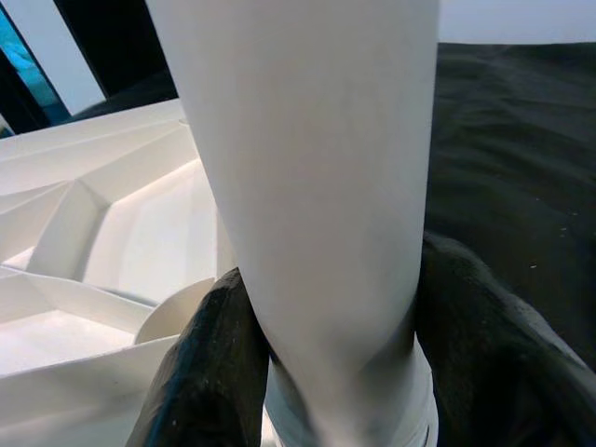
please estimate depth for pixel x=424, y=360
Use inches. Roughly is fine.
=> ~3 inches
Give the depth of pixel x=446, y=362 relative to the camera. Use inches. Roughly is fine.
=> ~3 inches
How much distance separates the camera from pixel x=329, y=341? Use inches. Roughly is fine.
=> ~3 inches
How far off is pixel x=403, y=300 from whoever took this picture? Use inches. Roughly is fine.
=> ~3 inches
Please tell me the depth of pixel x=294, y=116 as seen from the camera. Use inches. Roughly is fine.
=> ~2 inches
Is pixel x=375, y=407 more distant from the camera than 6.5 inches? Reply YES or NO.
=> NO
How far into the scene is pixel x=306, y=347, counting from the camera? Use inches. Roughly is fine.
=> ~3 inches
